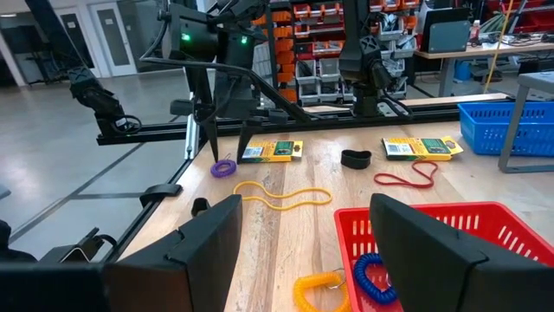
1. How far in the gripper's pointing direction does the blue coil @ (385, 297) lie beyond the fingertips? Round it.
Only counting the approach direction, the blue coil @ (385, 297) is forward of the fingertip plane by 8 centimeters.
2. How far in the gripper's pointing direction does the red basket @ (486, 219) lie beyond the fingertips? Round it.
Only counting the approach direction, the red basket @ (486, 219) is forward of the fingertip plane by 13 centimeters.
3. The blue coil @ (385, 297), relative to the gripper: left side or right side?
The side of the gripper that the blue coil @ (385, 297) is on is the right.
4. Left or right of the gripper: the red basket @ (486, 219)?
The lateral correction needed for the red basket @ (486, 219) is to the right.
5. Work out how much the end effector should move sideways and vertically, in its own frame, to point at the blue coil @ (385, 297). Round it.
The alignment correction needed for the blue coil @ (385, 297) in the gripper's own frame is 8 centimeters right and 14 centimeters down.
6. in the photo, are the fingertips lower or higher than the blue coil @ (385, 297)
The fingertips are higher in the photo.
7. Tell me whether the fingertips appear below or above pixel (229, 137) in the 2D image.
The fingertips appear below pixel (229, 137) in the 2D image.
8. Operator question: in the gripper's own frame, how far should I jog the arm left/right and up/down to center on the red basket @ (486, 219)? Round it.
In the gripper frame, pointing the fingers straight at the red basket @ (486, 219) calls for a shift of 18 centimeters right and 9 centimeters down.
